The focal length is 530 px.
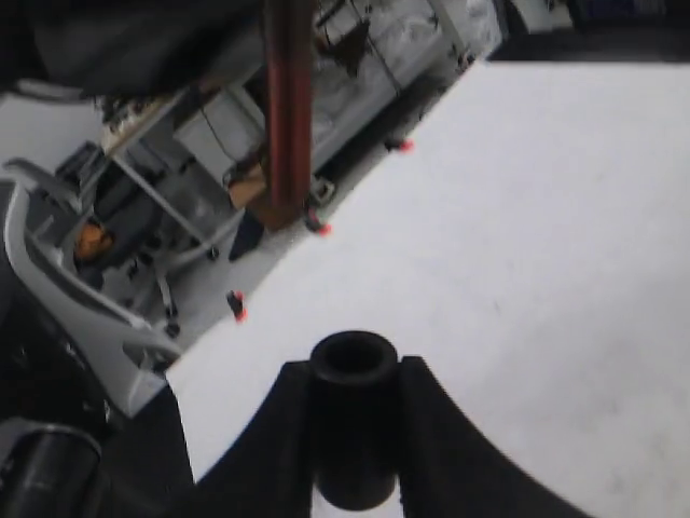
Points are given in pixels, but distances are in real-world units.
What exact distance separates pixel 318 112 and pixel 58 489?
232.7cm

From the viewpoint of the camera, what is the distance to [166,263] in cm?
305.3

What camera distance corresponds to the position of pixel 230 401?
570 mm

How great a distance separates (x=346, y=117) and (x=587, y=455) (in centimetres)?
239.1

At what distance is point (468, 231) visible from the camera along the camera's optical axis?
1.746 feet

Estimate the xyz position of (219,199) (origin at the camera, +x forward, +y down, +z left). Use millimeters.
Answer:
(3320, -234, 812)

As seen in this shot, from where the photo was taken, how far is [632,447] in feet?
1.01

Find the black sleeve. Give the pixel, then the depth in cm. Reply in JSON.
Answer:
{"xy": [353, 431], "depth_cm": 10.2}

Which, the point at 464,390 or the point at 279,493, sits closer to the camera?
the point at 279,493

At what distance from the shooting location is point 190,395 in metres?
0.62

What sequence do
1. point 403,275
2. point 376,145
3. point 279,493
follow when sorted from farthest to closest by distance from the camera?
1. point 376,145
2. point 403,275
3. point 279,493

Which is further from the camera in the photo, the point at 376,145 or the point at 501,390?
the point at 376,145

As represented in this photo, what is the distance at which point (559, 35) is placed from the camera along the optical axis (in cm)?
72.1

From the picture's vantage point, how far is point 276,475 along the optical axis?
0.07m

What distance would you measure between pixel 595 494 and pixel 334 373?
0.893 feet

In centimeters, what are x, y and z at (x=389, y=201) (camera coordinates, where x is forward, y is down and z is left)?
(66.2, -4.4, -5.1)

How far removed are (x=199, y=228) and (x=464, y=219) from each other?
2840mm

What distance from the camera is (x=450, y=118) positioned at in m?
0.72
